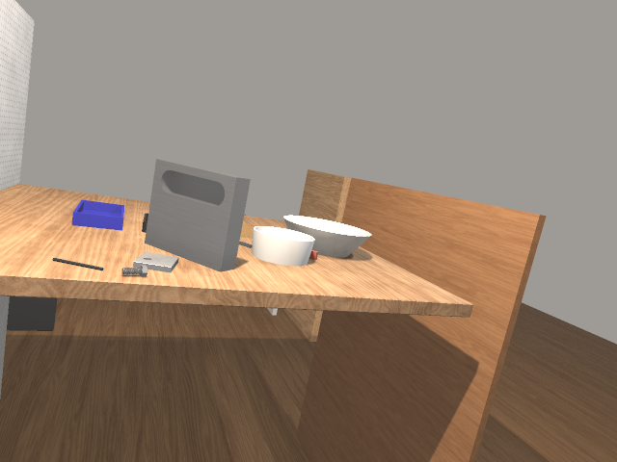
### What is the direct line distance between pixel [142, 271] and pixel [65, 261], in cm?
11.3

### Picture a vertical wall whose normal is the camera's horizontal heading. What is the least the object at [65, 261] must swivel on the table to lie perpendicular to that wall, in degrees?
90

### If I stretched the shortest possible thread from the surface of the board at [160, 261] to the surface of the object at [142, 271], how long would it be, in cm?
2.6

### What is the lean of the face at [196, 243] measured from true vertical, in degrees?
0

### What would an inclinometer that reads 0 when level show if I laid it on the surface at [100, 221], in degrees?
90

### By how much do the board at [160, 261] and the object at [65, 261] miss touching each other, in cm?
4.8

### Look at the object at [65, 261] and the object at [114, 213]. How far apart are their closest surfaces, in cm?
25.3

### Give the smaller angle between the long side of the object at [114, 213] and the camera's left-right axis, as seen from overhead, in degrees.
66

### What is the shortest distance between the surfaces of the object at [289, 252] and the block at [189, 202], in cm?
10.9

